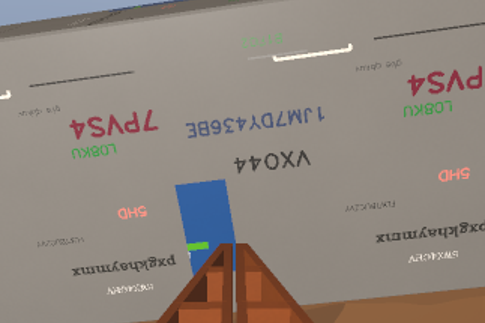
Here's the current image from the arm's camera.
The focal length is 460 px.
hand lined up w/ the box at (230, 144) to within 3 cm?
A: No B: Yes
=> B
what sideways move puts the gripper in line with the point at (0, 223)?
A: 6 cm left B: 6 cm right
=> A
